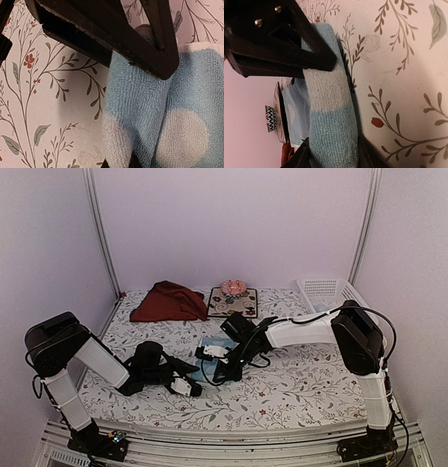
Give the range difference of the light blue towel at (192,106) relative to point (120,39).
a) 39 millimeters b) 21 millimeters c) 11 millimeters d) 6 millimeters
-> a
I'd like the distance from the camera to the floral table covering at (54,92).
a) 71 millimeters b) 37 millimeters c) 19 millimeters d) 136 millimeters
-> d
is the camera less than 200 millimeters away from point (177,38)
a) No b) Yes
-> b
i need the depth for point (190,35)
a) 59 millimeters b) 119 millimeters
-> b
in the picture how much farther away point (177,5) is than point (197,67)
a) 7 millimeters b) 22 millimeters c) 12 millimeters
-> b
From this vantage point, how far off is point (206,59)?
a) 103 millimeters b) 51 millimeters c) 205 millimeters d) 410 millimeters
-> a
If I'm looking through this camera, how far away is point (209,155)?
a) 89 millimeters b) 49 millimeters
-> a
